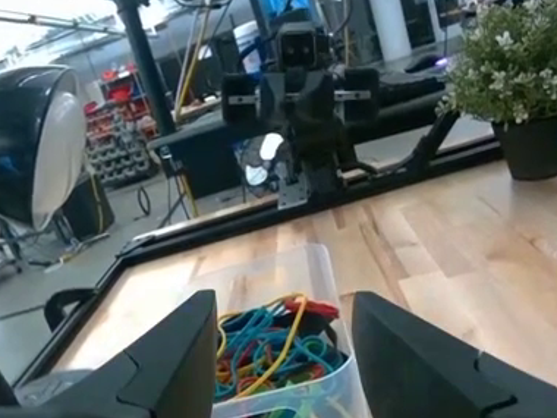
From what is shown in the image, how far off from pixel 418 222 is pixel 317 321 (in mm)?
171

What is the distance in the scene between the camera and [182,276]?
1.643 feet

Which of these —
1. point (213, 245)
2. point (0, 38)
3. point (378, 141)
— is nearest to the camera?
point (213, 245)

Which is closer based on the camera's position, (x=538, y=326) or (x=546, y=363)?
(x=546, y=363)

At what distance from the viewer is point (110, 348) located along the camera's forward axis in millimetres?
413

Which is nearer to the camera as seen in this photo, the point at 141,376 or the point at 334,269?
the point at 141,376

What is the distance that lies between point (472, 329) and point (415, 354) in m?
0.261

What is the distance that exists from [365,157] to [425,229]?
224 millimetres

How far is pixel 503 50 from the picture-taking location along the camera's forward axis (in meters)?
0.478

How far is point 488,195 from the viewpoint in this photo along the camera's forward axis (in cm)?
45.7

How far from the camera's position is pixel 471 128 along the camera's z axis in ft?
2.051

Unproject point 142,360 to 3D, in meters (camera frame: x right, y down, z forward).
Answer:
(-0.020, 0.023, 0.069)

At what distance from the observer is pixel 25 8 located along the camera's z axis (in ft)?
12.289

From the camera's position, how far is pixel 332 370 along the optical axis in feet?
0.956

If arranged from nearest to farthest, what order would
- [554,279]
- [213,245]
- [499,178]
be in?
[554,279]
[499,178]
[213,245]

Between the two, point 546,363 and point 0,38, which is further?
point 0,38

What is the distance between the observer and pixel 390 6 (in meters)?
3.370

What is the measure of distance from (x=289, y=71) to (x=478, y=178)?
0.770 feet

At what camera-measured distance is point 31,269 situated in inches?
121.63

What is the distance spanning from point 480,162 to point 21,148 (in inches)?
18.16

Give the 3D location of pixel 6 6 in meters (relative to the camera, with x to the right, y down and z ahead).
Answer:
(-2.191, -1.631, 3.705)

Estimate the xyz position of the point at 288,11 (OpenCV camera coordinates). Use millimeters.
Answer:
(10, -225, 550)

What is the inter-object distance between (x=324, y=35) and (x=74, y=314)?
1.334 feet
